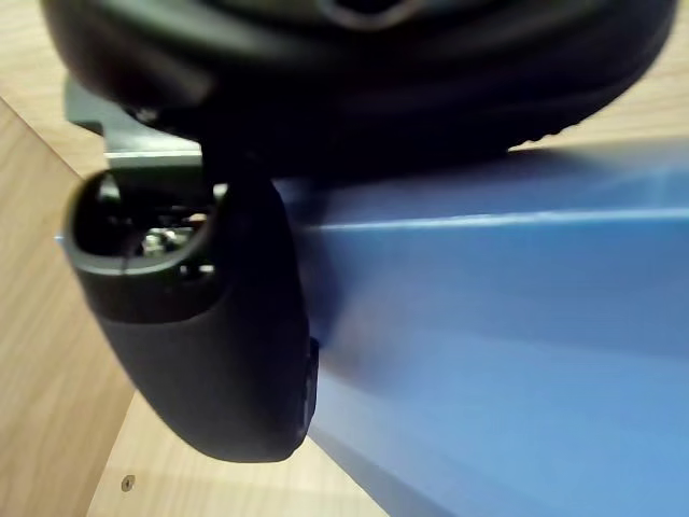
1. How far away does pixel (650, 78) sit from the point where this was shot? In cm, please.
21.1 cm
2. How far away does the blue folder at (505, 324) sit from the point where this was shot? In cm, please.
6.5 cm
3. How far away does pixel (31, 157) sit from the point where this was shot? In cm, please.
32.6 cm
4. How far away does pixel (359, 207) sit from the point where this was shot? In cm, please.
6.9 cm
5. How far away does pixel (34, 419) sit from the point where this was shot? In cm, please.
30.7 cm
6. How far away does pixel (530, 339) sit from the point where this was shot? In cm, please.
6.5 cm
